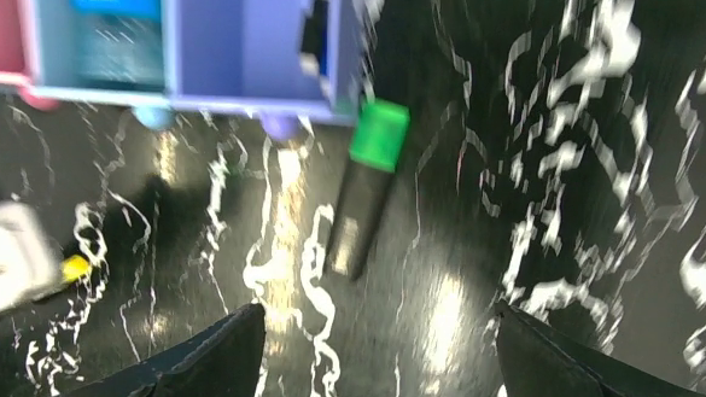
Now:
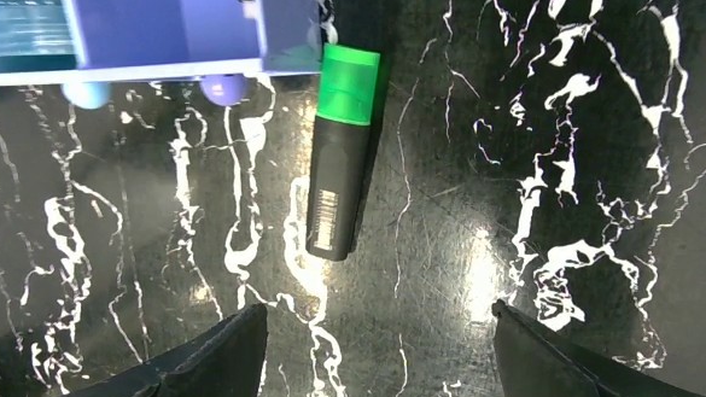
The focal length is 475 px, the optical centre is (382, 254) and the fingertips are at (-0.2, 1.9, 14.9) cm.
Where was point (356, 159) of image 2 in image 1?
[378, 197]
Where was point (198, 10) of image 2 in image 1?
[258, 58]
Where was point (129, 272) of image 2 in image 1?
[147, 278]
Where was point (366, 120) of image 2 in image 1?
[391, 166]
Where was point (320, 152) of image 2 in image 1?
[349, 188]
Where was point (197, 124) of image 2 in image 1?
[238, 154]
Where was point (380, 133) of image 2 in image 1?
[401, 178]
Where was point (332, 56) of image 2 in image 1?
[370, 112]
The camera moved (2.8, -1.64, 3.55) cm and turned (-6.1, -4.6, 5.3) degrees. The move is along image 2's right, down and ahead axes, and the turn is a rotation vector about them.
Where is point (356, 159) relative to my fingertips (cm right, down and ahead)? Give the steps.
Same point in image 1: (378, 197)
Lens distortion: small
With the camera's turn undone = (378, 197) rotated by (6.1, 4.6, -5.3) degrees = (409, 144)
Shift in x = 409 − 356 = 53 px
Pixels from centre = 409 − 382 = 27 px
Depth = (focal length × move right − pixels from centre × move ahead) ÷ shift = (475 × 2.8 − 27 × 3.55) ÷ 53 = (1330 − 95.85) ÷ 53 = 1234.15 ÷ 53 = 23.3 cm
Right of the camera = (x − centre x) × depth ÷ focal length = (356 − 382) × 23.3 ÷ 475 = -1.3 cm
Down from the camera = (y − centre y) × depth ÷ focal length = (159 − 254) × 23.3 ÷ 475 = -4.7 cm
From the fingertips = (right, down, depth) − fingertips = (-1.3, -4.7, 23.3) − (-0.2, 1.9, 14.9) = (-1.1, -6.6, 8.4) cm
If I closed now, would that point be between the fingertips? no
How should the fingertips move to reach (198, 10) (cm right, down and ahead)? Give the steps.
Same point in image 1: (258, 58)
Lens distortion: small
With the camera's turn undone = (258, 58) rotated by (6.1, 4.6, -5.3) degrees = (273, 12)
Shift in x = 273 − 198 = 75 px
Pixels from centre = 273 − 382 = -109 px
Depth = (focal length × move right − pixels from centre × move ahead) ÷ shift = (475 × 2.8 − (-109) × 3.55) ÷ 75 = (1330 − (-386.95)) ÷ 75 = 1716.95 ÷ 75 = 22.9 cm
Right of the camera ≈ -9.0 cm
Down from the camera ≈ -12.0 cm
From the fingertips = (right, down, depth) − fingertips = (-9.0, -12.0, 22.9) − (-0.2, 1.9, 14.9) = (-8.8, -13.9, 8.0) cm
If I closed now, would that point be between the fingertips? no
